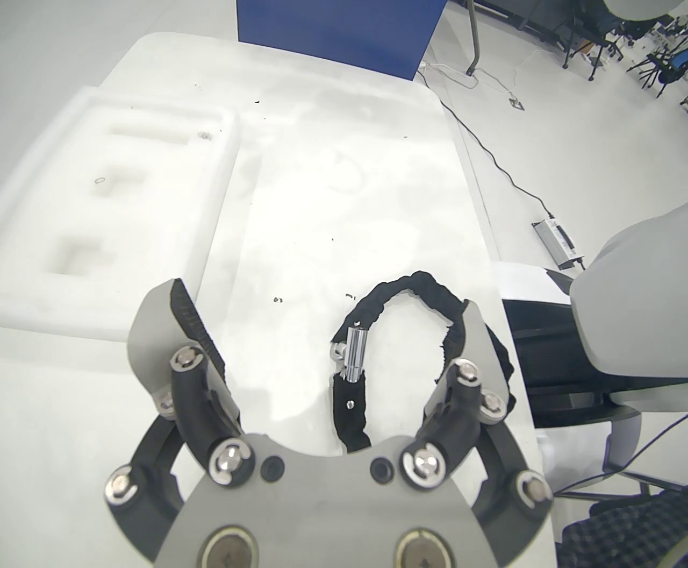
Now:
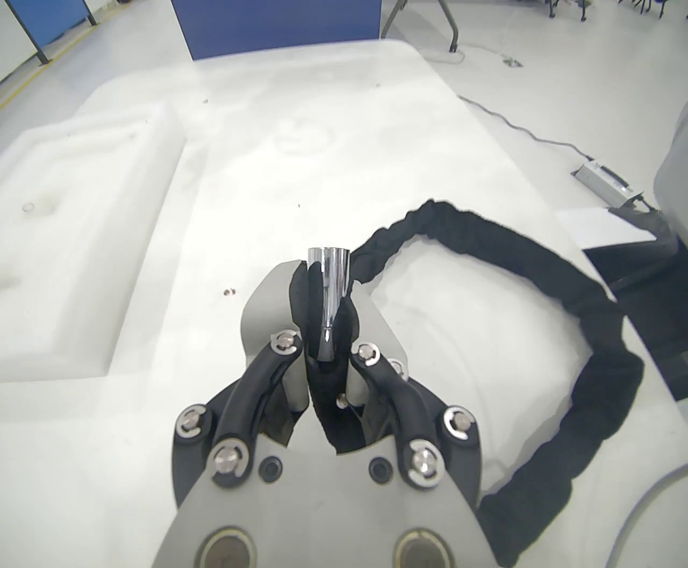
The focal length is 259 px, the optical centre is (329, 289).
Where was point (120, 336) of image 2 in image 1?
hidden
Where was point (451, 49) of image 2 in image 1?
[468, 72]
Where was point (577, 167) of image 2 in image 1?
[538, 220]
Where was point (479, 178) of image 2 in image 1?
[458, 250]
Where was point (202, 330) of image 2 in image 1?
[258, 325]
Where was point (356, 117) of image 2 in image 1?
[384, 166]
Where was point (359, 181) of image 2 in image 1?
[378, 230]
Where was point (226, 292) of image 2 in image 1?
[275, 300]
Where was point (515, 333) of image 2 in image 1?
hidden
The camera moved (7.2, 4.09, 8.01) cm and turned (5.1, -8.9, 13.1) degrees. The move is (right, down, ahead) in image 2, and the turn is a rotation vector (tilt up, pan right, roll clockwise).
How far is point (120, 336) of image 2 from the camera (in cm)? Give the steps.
Match in image 1: hidden, so can't triangulate
Depth ≈ 18.2 cm
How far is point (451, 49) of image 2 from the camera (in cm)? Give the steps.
Match in image 1: (468, 72)
Lens distortion: too large to triangulate
Depth ≈ 191.1 cm
